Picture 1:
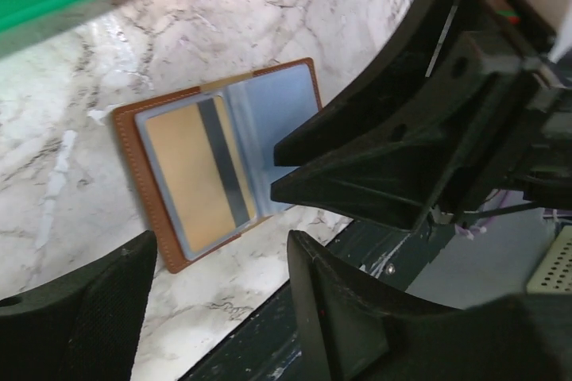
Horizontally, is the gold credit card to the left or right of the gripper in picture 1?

left

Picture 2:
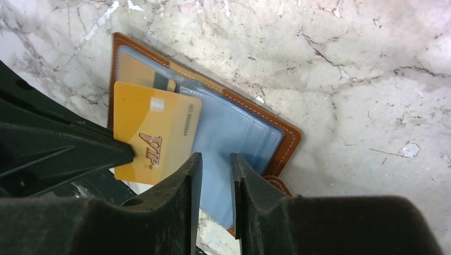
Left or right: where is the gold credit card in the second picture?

left

